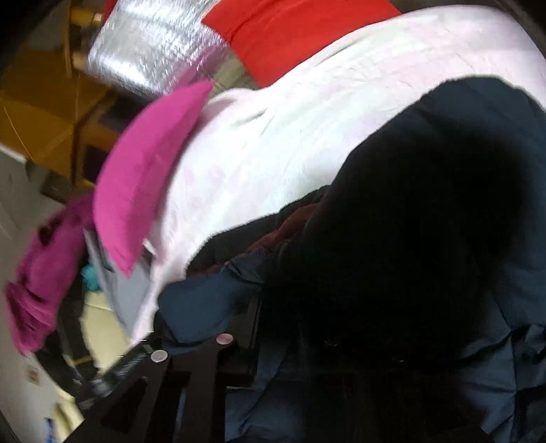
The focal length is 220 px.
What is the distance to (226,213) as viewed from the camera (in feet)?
0.937

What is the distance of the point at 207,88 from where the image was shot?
280mm

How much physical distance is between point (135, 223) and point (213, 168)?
17.7cm

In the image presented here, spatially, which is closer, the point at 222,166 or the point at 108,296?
the point at 222,166

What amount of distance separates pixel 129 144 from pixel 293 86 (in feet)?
0.982

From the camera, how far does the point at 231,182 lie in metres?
0.318

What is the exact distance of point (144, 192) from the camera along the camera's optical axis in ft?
1.066

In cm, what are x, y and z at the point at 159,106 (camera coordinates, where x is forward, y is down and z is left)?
(29.8, -20.4, 19.5)

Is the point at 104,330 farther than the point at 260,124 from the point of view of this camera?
Yes

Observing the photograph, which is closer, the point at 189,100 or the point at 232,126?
the point at 189,100

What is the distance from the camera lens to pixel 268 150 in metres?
0.266

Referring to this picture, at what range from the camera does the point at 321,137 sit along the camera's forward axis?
19.5 cm

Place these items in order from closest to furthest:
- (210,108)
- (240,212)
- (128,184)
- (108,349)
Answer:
(240,212), (128,184), (210,108), (108,349)

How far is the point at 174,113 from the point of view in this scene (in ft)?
0.933

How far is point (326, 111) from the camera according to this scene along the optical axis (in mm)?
208

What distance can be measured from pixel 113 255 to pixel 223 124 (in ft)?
1.090

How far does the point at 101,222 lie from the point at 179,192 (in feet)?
0.640

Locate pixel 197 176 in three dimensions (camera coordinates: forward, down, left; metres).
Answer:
(0.349, -0.079, 0.128)

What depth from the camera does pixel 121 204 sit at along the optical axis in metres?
0.311

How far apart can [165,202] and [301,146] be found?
12.28 inches

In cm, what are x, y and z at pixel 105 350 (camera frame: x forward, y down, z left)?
(44.8, 40.0, 55.4)

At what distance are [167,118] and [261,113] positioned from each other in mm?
153

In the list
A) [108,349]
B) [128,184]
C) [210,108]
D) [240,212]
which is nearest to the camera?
[240,212]
